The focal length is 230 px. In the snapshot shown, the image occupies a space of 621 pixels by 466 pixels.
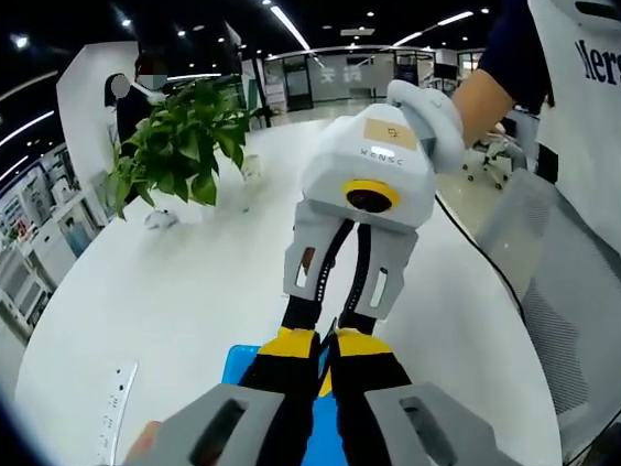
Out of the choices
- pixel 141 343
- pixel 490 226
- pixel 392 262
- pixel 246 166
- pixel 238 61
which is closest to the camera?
pixel 392 262

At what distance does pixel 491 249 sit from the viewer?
32.3 centimetres

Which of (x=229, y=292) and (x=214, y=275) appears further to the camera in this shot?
(x=214, y=275)

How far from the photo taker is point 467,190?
1.855 metres

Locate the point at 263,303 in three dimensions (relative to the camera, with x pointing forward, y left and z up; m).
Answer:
(0.332, 0.071, -0.106)

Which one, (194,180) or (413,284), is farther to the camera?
(194,180)

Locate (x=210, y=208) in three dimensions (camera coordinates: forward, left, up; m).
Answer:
(0.619, 0.286, 0.067)

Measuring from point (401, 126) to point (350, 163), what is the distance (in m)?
0.034

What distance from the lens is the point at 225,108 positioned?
1.468 ft

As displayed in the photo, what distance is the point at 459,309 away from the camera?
259mm

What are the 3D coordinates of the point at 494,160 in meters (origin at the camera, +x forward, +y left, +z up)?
(1.817, -1.974, 0.769)

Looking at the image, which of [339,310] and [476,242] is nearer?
[339,310]

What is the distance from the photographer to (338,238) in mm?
158

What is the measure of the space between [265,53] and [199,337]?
6.623 meters

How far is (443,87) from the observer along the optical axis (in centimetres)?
371.0

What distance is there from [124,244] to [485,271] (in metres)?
0.894

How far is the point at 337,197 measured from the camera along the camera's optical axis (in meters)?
0.122

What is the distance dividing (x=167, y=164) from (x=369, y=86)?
6.309m

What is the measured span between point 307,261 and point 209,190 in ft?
1.276

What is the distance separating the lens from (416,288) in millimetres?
306

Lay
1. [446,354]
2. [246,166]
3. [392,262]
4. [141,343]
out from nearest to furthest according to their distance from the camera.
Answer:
[392,262]
[446,354]
[141,343]
[246,166]

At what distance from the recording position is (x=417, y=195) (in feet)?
0.318

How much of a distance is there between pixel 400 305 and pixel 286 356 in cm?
25.0
